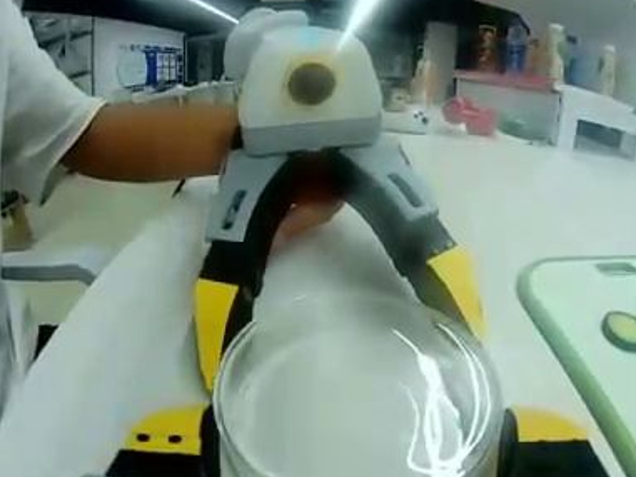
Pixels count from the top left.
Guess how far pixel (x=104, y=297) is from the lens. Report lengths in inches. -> Its depth is about 7.5 in.
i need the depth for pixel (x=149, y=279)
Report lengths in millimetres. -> Depth: 210 mm.
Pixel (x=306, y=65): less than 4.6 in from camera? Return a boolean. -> False
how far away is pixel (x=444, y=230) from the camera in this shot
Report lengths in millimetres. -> 162 mm.
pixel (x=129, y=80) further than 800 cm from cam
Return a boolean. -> False
